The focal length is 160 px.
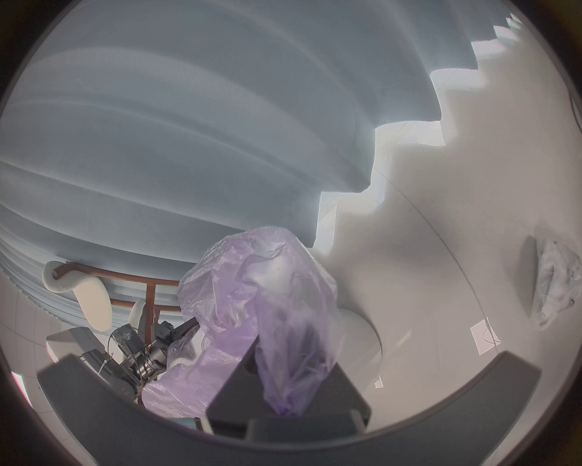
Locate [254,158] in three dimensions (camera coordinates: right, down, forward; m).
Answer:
(-0.063, -0.131, 0.256)

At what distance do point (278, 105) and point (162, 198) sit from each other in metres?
0.193

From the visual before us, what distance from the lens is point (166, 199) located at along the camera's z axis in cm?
18.4

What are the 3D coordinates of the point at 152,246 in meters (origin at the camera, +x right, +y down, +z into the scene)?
(-0.320, 0.029, 0.288)

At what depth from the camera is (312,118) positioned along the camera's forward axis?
165 millimetres

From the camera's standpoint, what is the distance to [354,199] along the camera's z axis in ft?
1.099

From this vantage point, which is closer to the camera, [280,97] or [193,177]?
[280,97]

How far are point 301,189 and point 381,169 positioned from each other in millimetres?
179

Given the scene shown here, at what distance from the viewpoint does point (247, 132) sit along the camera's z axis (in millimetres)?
192

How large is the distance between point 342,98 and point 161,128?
284mm

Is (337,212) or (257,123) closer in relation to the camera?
(257,123)

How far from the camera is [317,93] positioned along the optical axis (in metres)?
0.164

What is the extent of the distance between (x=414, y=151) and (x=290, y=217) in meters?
0.282

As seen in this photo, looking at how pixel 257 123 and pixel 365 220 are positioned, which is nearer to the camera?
pixel 257 123

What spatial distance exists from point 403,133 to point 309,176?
22.7 centimetres

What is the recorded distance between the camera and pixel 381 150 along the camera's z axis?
29.8 centimetres

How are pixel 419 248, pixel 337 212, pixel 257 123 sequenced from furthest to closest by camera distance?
pixel 337 212 → pixel 419 248 → pixel 257 123

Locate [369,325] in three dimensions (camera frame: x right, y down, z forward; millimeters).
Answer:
(141, 165, 240)

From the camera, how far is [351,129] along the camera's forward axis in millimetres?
213

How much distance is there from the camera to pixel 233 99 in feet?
0.428

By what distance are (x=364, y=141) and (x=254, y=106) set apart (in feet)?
0.652

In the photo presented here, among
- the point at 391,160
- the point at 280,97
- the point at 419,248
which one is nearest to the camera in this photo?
the point at 280,97

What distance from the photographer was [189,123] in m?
0.177
